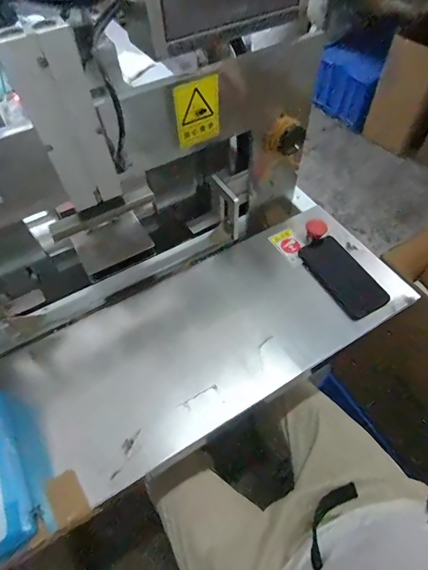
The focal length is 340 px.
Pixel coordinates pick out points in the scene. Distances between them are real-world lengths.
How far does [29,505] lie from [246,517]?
358mm

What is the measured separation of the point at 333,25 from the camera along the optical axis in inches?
84.50

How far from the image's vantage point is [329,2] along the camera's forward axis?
2.06 metres

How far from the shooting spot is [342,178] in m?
1.75

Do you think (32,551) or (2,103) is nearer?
(32,551)

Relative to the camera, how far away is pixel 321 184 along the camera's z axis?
1.78m

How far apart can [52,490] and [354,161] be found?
1821mm

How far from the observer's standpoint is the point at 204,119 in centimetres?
45.7

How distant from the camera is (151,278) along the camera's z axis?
68.6cm

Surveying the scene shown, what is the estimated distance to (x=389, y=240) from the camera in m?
1.57

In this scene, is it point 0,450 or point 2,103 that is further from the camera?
point 2,103

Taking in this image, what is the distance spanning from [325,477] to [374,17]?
2399 millimetres

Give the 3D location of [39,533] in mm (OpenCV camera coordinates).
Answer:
(-209, 299, 414)

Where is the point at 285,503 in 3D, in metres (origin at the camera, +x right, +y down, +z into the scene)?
(0.125, 0.380, 0.599)

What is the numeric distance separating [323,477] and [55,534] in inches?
16.92

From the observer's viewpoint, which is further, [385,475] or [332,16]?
[332,16]

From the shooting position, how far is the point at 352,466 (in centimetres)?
59.7

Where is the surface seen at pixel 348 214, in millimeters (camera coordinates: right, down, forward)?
(678, -356, 1742)

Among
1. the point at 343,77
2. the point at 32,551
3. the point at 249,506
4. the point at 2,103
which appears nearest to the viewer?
the point at 32,551

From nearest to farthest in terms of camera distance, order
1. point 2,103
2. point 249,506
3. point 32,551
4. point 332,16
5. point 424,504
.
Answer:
point 32,551 < point 424,504 < point 249,506 < point 2,103 < point 332,16

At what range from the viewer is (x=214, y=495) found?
0.63 m

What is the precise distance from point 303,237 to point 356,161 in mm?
1287

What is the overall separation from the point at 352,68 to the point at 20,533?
7.663ft
